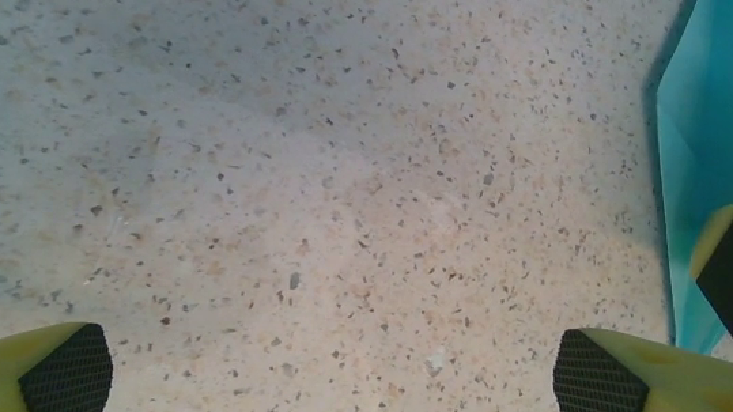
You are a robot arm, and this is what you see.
> Find the left/right offset of the paper plane at (x=713, y=144) relative to the tips of the gripper.
right by 0.181m
> Determine if the end effector, advanced 0.09m along its pointing direction, would still be short of the paper plane at (x=713, y=144).
yes
